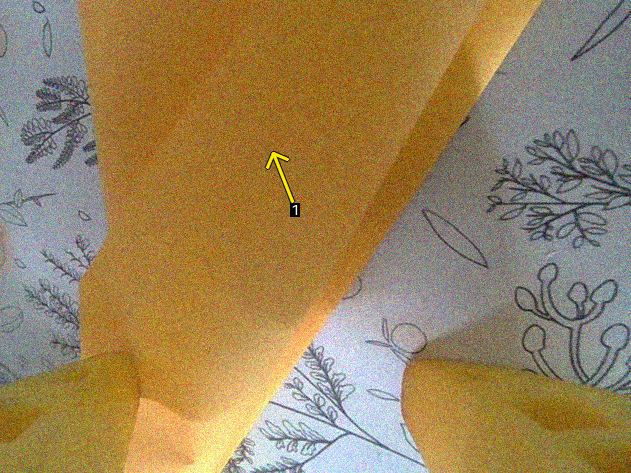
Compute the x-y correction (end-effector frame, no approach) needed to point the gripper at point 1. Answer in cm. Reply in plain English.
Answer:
Roughly 0.2 cm to the left and 4.6 cm up.
